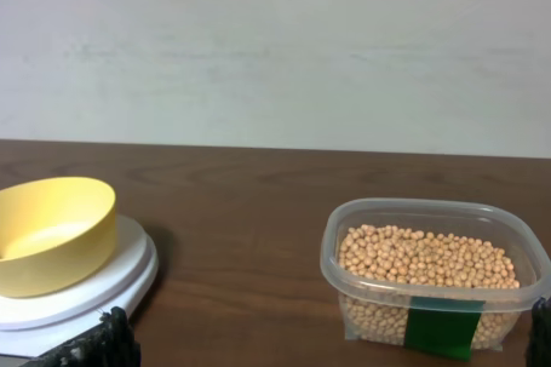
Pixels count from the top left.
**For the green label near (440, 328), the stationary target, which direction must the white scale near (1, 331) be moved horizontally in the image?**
right

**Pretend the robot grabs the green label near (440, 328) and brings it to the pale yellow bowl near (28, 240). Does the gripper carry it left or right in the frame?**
left

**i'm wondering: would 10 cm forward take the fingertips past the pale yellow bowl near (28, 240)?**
nope

